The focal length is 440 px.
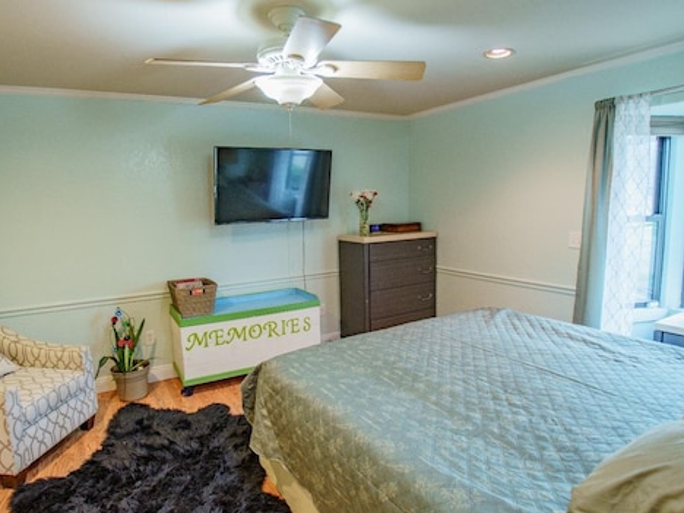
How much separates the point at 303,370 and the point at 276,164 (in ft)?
6.63

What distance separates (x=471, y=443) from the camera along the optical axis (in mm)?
1491

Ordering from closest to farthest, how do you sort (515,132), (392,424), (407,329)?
(392,424) → (407,329) → (515,132)

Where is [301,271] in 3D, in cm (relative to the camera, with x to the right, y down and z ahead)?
(-39, 14, 415)

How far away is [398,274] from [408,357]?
78.2 inches

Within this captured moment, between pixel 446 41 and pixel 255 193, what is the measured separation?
1860 millimetres

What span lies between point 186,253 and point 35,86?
60.9 inches

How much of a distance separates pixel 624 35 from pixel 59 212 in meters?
3.72

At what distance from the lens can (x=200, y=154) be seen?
3.57 meters

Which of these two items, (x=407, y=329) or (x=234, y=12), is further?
(x=407, y=329)

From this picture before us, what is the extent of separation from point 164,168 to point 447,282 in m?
2.77

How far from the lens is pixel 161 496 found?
2163 mm

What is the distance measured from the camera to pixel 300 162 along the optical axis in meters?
3.72

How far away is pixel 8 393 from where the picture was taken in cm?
216

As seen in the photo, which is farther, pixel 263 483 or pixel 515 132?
pixel 515 132

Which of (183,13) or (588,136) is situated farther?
(588,136)

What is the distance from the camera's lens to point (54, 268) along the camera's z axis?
3114mm

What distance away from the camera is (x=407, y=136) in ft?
15.2

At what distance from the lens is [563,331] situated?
258 cm

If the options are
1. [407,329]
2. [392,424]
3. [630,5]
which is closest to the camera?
[392,424]

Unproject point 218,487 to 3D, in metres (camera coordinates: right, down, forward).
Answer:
(-0.64, 1.18, 2.23)

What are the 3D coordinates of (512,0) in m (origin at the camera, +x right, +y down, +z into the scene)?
(0.72, -1.08, 1.89)

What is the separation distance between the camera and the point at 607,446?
147 centimetres
